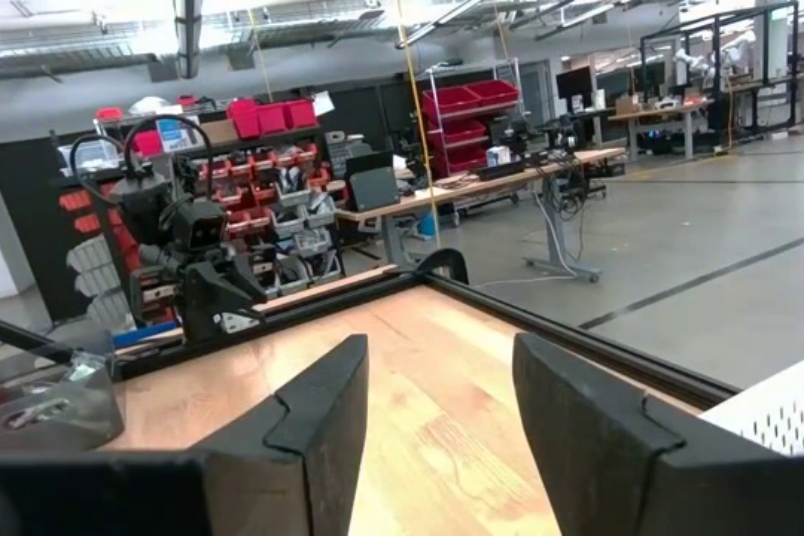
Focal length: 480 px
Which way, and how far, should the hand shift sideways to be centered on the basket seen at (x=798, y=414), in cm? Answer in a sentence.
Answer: It's 21.4 cm to the right.
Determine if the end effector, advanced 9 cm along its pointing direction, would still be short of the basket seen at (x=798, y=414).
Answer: yes
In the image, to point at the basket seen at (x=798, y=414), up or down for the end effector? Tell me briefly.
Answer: Down, in its own frame.
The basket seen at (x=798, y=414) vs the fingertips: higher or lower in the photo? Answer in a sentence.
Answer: In the photo, the basket seen at (x=798, y=414) appears lower than the fingertips.
